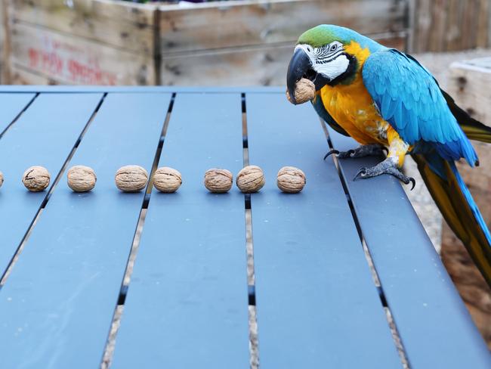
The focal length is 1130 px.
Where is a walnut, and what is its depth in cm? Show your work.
Position in the image: (131, 178)
Opposite edges: (114, 179), (147, 177)
Size in pixels = sqrt((147 - 114)^2 + (179 - 177)^2) = 33 px
Actual size ≈ 4.2 cm
Depth = focal length * actual size / size in pixels = 1130 * 4.2 / 33 = 143.8 cm
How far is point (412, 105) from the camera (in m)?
1.533
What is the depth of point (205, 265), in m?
1.247
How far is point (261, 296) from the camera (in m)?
1.191
